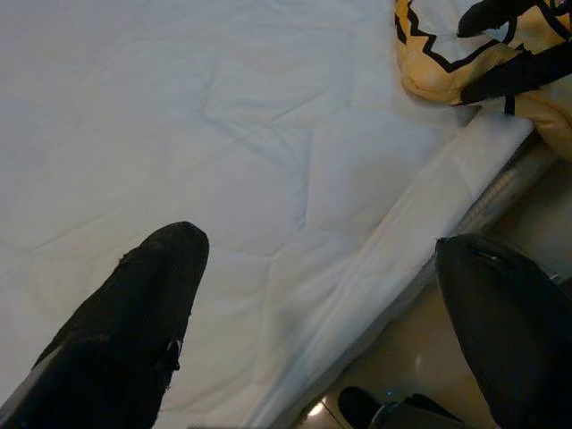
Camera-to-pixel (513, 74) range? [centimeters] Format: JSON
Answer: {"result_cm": 23.7}
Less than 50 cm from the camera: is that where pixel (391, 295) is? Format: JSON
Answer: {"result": true}
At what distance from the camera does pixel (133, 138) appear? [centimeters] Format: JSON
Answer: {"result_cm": 29.4}
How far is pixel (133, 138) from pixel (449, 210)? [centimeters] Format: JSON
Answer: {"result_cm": 25.0}
